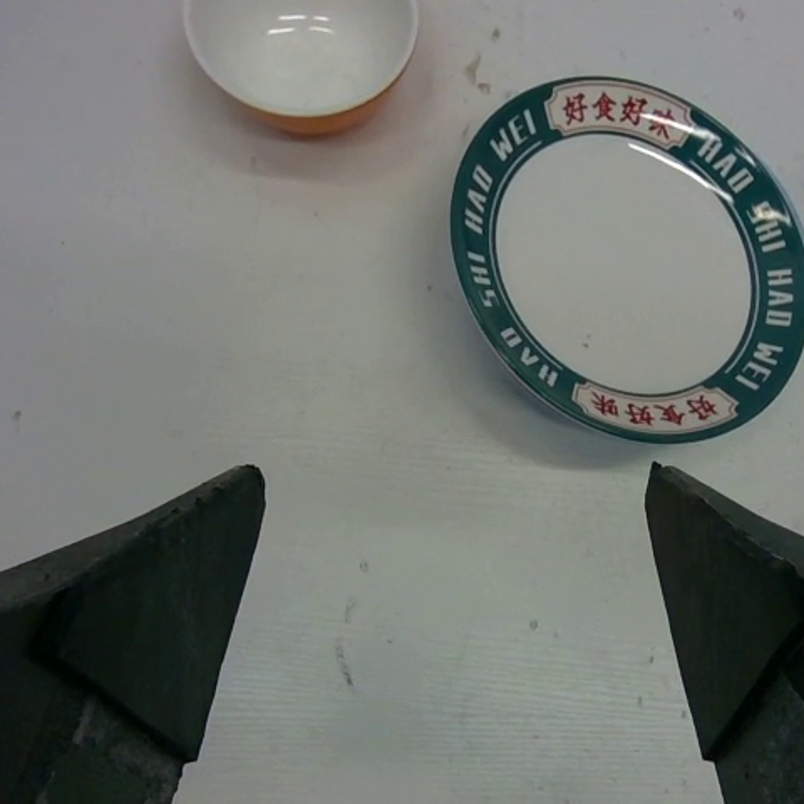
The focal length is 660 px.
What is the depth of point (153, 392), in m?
0.337
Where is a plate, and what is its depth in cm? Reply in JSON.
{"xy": [628, 247], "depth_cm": 36.1}
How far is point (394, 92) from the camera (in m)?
0.384
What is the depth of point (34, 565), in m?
0.093
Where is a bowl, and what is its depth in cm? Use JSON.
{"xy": [312, 66], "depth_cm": 37.1}
